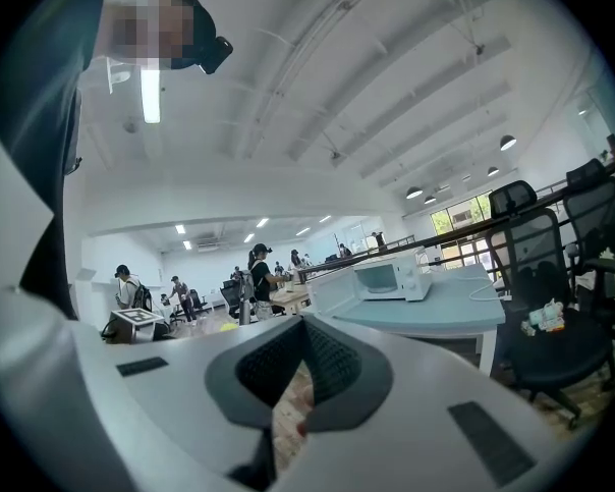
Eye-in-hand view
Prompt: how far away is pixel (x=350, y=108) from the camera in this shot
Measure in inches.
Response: Approximately 96.8 in

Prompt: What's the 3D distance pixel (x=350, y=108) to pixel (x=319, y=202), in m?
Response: Approximately 2.263 m

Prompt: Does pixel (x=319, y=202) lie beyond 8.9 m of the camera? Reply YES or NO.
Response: NO

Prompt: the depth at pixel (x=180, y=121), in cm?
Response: Approximately 157.5 cm

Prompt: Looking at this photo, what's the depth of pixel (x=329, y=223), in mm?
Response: Approximately 5437 mm

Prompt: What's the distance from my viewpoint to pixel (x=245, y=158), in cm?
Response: Approximately 276.0 cm

